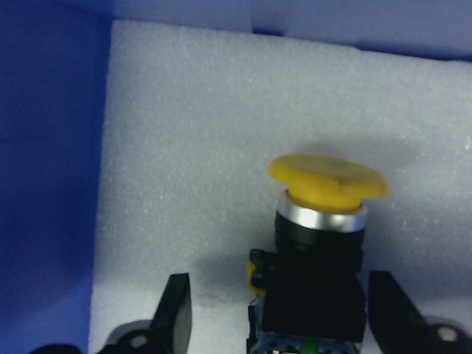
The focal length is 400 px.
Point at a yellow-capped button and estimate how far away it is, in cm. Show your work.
Pixel: (329, 185)
Edges: (269, 172), (380, 196)
Span in the image = √((380 − 269)² + (196 − 172)²) = 114 px
Actual span ≈ 3.7 cm
Depth = focal length × actual span / span in the image = 400 × 3.7 / 114 = 13.0 cm
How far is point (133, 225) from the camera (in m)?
0.16
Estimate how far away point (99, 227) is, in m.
0.16
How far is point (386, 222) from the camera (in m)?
0.15
